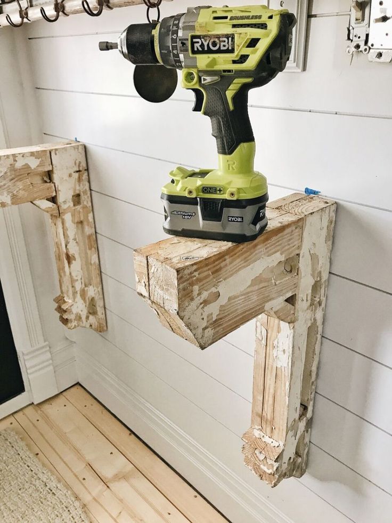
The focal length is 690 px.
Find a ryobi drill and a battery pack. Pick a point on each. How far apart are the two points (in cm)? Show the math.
Ryobi drill: at (218, 96), depth ≈ 72.8 cm
Battery pack: at (215, 217), depth ≈ 72.7 cm
Difference across the image ≈ 12.8 cm
Depth difference = 72.8 - 72.7 = 0.1 cm
Distance = √(difference across the image² + depth difference²) = √(12.8² + 0.1²) = 12.8 cm
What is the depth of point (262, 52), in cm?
67.8
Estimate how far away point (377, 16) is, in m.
0.715
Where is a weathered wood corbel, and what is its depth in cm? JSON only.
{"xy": [249, 294], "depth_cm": 76.2}
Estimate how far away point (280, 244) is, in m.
0.779
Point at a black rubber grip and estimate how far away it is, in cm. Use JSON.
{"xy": [227, 118], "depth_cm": 73.2}
